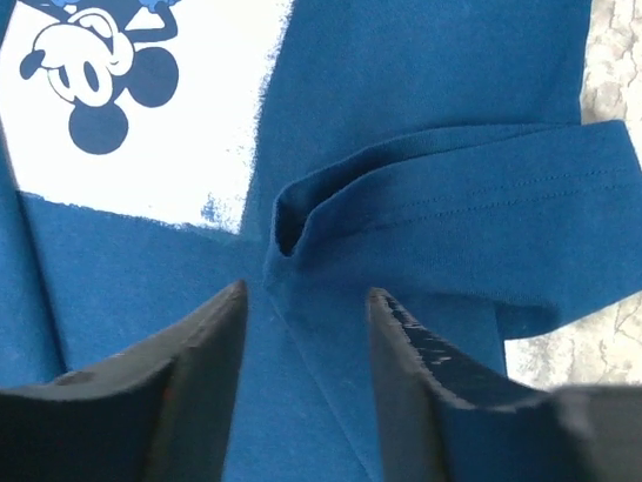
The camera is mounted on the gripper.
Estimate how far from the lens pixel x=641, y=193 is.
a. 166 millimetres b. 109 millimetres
a
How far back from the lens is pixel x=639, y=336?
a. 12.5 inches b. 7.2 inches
b
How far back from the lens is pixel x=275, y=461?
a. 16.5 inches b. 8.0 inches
b
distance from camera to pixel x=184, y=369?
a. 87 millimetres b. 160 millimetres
a
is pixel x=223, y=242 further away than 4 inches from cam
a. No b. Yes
b
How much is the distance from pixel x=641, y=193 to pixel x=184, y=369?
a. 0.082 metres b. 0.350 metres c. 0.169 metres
c
